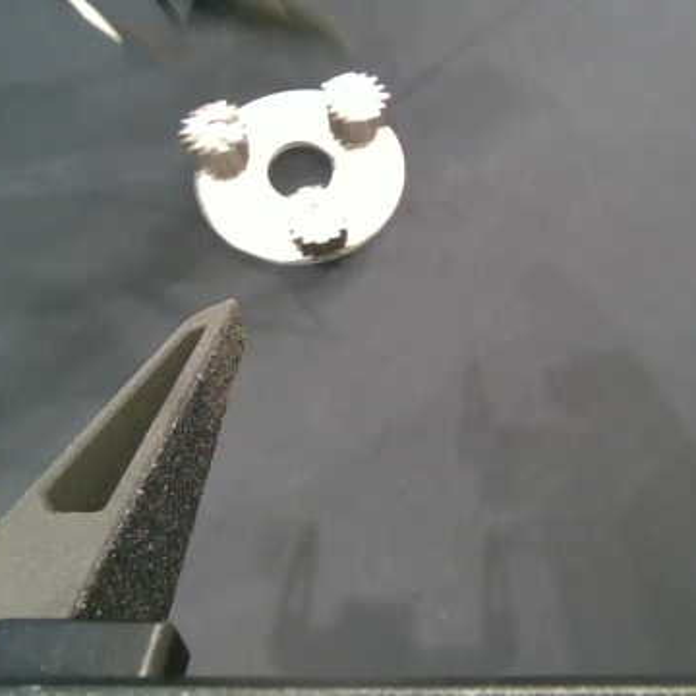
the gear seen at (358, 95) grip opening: 3.8 centimeters.
